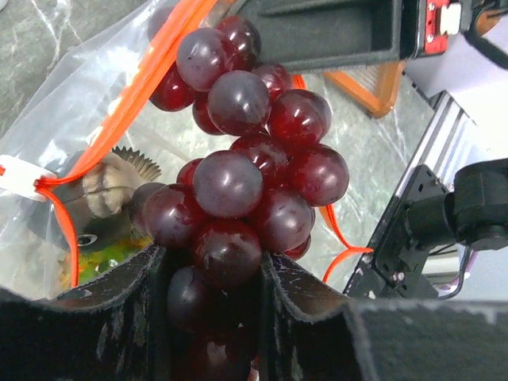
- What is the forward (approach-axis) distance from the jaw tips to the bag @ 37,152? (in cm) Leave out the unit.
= 1.6
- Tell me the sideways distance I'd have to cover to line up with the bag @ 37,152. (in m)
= left: 0.071
